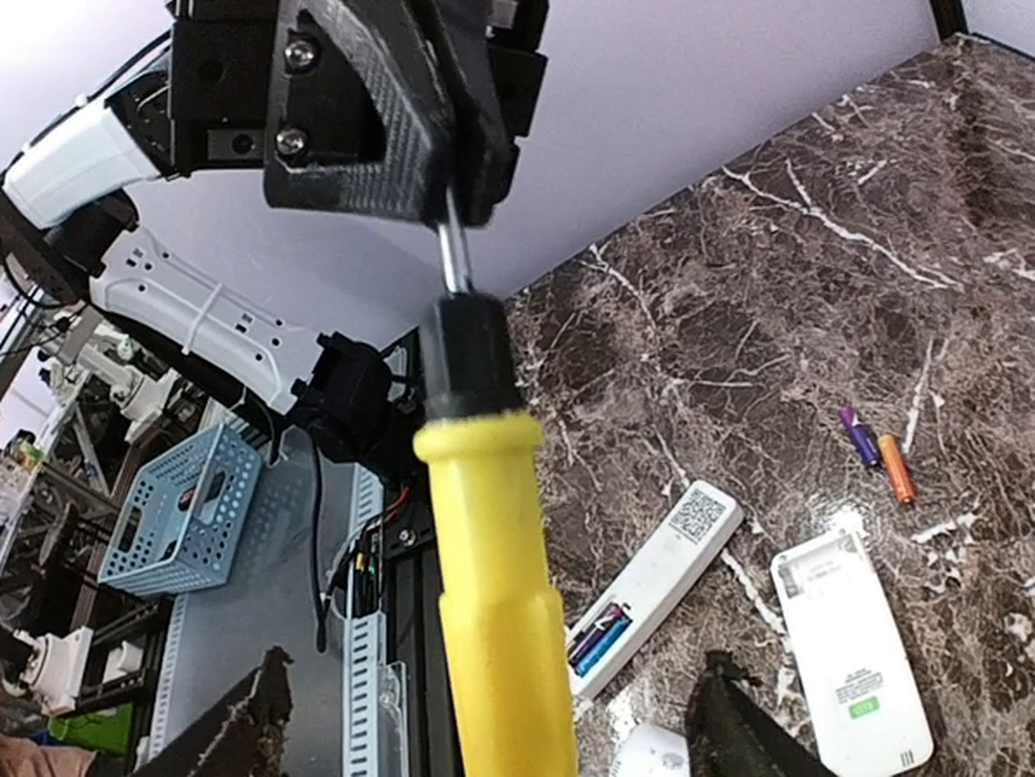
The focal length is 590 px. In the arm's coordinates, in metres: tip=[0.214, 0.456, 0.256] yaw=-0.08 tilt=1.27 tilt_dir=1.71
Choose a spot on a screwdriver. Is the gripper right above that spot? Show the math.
Screwdriver: at (487, 578)
Going straight down, the gripper lands at: (763, 773)
Offset right in the picture ≈ 0.017 m (measured parallel to the ground, though from here the point appears left of the landing spot)
Offset up in the picture ≈ 0.011 m
Picture right, in the arm's axes = (cos(yaw), sin(yaw)) = (cos(-0.08), sin(-0.08)) = (0.997, -0.080)
Picture up, in the arm's axes = (-sin(yaw), cos(yaw)) = (0.080, 0.997)
Move = offset right * picture right + offset up * picture up = 0.017 * (0.997, -0.080) + 0.011 * (0.080, 0.997) = (0.018, 0.010) m
New position = tip + move = (0.214, 0.456) + (0.018, 0.010) = (0.232, 0.466) m
Length of the move = sqrt(0.018^2 + 0.010^2) = 0.021 m
Lined up (within 0.02 m)? 0.021 >= 0.02, so no
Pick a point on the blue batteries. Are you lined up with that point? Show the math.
Blue batteries: at (601, 644)
Going straight down, the gripper lands at: (763, 773)
Offset right in the picture ≈ -0.077 m
Offset up in the picture ≈ 0.092 m
Picture right, in the arm's axes = (cos(yaw), sin(yaw)) = (cos(-0.08), sin(-0.08)) = (0.997, -0.080)
Picture up, in the arm's axes = (-sin(yaw), cos(yaw)) = (0.080, 0.997)
Move = offset right * picture right + offset up * picture up = -0.077 * (0.997, -0.080) + 0.092 * (0.080, 0.997) = (-0.069, 0.098) m
New position = tip + move = (0.214, 0.456) + (-0.069, 0.098) = (0.145, 0.554) m
Length of the move = sqrt((-0.069)^2 + 0.098^2) = 0.120 m
Lined up (within 0.02 m)? 0.120 >= 0.02, so no
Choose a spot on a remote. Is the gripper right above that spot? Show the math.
Remote: at (649, 585)
Going straight down, the gripper lands at: (763, 773)
Offset right in the picture ≈ -0.042 m
Offset up in the picture ≈ 0.119 m
Picture right, in the arm's axes = (cos(yaw), sin(yaw)) = (cos(-0.08), sin(-0.08)) = (0.997, -0.080)
Picture up, in the arm's axes = (-sin(yaw), cos(yaw)) = (0.080, 0.997)
Move = offset right * picture right + offset up * picture up = -0.042 * (0.997, -0.080) + 0.119 * (0.080, 0.997) = (-0.032, 0.122) m
New position = tip + move = (0.214, 0.456) + (-0.032, 0.122) = (0.182, 0.578) m
Length of the move = sqrt((-0.032)^2 + 0.122^2) = 0.126 m
Lined up (within 0.02 m)? 0.126 >= 0.02, so no
